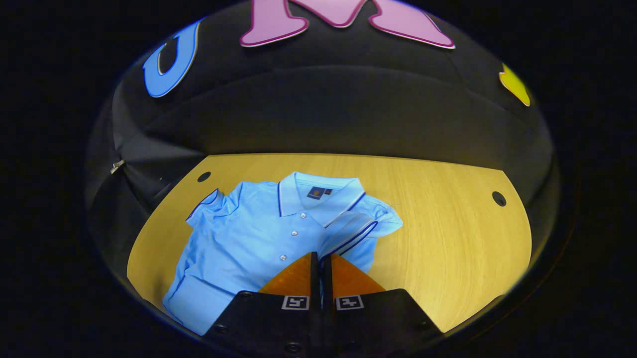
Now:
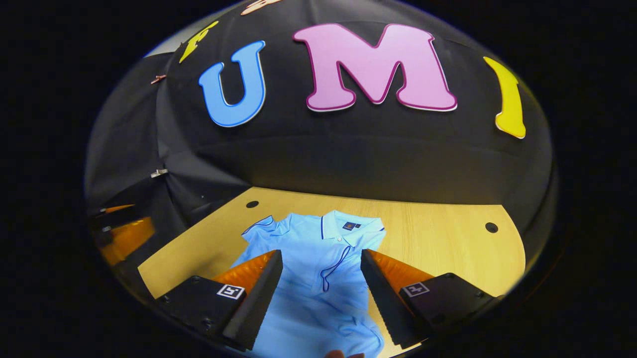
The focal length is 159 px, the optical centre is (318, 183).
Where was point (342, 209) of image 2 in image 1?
[306, 169]
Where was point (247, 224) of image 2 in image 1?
[194, 205]
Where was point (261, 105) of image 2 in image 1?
[191, 61]
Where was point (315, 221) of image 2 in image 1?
[271, 190]
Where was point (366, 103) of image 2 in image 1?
[323, 27]
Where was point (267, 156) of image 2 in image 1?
[208, 116]
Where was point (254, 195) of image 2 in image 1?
[207, 165]
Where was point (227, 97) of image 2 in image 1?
[162, 67]
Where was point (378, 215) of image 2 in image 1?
[356, 175]
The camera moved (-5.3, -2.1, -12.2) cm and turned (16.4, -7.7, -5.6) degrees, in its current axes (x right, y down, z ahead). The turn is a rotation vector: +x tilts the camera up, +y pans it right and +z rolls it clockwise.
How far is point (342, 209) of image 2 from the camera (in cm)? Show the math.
In image 1: (306, 169)
Lens distortion: small
Without the rotation = (306, 169) rotated by (-16.4, 7.7, 5.6) degrees = (327, 215)
Shift in x = 327 − 342 = -15 px
Pixels from centre = 327 − 318 = 9 px
Depth = (focal length × move right − pixels from centre × move ahead) / shift = (159 × (-5.3) − 9 × (-12.2)) / (-15) = (-842.7 − (-109.8)) / (-15) = -732.9 / (-15) = 48.9 cm
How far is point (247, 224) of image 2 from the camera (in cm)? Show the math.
In image 1: (194, 205)
Lens distortion: too large to triangulate
Depth ≈ 45.9 cm
